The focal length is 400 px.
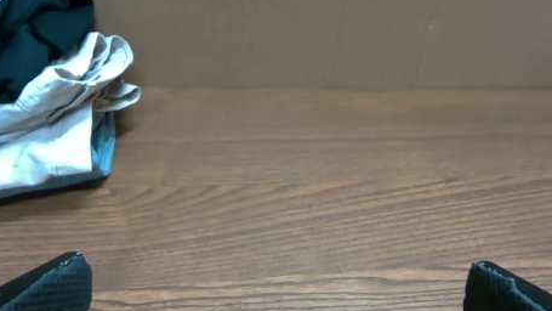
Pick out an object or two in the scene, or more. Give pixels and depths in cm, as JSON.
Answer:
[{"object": "brown cardboard wall", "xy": [377, 1], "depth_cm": 56.0}]

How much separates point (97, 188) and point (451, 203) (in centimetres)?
35.5

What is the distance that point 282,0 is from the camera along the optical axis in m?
0.539

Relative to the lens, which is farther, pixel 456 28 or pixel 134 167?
pixel 456 28

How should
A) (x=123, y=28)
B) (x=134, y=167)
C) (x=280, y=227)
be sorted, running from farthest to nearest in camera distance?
(x=123, y=28)
(x=134, y=167)
(x=280, y=227)

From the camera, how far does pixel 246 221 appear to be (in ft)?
1.186

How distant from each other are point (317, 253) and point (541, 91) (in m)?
0.604

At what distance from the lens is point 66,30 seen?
16.11 inches

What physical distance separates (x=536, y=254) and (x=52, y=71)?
1.440 feet

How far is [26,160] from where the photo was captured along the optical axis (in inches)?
12.75

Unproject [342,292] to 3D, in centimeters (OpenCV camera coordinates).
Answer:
(5.1, 10.4, 30.4)

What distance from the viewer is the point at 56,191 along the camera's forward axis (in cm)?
37.8

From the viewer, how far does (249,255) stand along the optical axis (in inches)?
12.91

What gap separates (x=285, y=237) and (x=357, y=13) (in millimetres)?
370

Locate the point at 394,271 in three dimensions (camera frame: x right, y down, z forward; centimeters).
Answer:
(9.7, 9.4, 32.3)

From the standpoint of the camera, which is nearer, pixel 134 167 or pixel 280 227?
pixel 280 227

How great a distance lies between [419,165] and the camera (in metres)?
0.461

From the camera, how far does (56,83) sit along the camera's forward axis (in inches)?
12.12
